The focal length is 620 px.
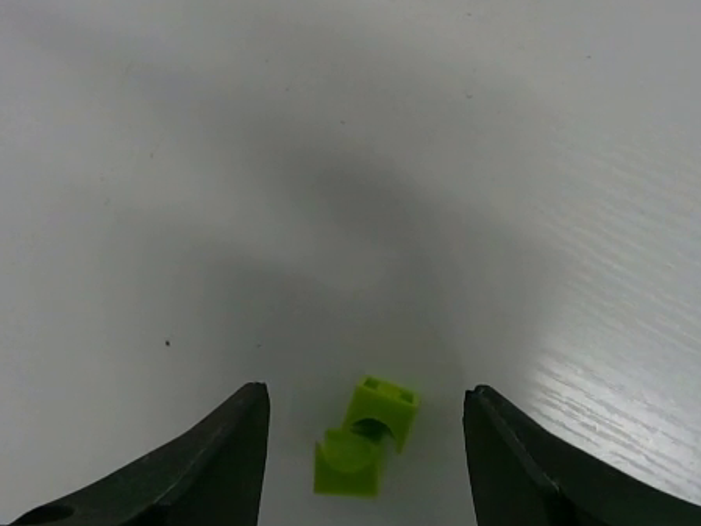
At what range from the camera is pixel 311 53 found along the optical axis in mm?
165

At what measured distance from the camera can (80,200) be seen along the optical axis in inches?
6.80

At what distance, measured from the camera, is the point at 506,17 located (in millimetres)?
158

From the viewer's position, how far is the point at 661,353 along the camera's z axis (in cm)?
15.1

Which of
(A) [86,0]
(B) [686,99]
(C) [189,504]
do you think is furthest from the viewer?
(A) [86,0]

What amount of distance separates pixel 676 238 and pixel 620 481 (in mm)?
90

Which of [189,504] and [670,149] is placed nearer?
[189,504]

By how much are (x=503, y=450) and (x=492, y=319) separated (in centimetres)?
6.0

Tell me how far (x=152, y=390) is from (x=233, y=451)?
2.75 inches

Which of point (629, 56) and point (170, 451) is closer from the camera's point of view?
point (170, 451)

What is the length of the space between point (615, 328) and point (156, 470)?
11.5 cm

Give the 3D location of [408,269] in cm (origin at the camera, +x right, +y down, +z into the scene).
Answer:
(1.5, 0.2, 16.0)

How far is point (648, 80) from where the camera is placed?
0.501 feet

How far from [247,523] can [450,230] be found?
0.281ft

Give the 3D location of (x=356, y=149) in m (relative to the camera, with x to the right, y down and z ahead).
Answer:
(0.002, -0.029, 0.163)

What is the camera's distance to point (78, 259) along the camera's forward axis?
0.566 feet

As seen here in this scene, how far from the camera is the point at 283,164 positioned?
6.50 inches

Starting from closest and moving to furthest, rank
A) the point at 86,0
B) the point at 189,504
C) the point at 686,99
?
the point at 189,504 → the point at 686,99 → the point at 86,0

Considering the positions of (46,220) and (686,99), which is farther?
(46,220)

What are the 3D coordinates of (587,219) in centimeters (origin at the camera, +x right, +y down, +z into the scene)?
(6.0, -1.1, 15.4)

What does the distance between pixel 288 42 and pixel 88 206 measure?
7.0 centimetres

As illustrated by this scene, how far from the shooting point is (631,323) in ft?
0.50

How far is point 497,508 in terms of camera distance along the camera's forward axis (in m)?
0.10
